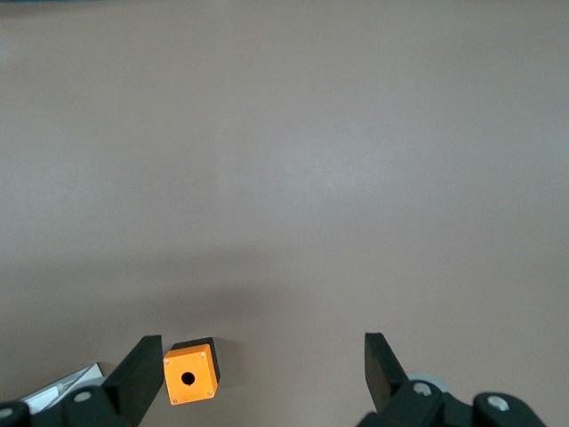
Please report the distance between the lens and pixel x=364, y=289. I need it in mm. Depth: 613 millimeters.
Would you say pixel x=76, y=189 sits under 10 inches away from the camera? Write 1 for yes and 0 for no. 0
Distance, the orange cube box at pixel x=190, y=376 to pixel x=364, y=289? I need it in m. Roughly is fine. Best guess: 0.33 meters.
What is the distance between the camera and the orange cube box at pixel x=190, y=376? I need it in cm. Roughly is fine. Looks like 56 centimeters.
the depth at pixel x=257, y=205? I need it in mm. Somewhere near 603 millimeters.
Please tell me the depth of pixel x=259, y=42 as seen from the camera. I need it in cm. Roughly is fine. Close to 59 centimeters.
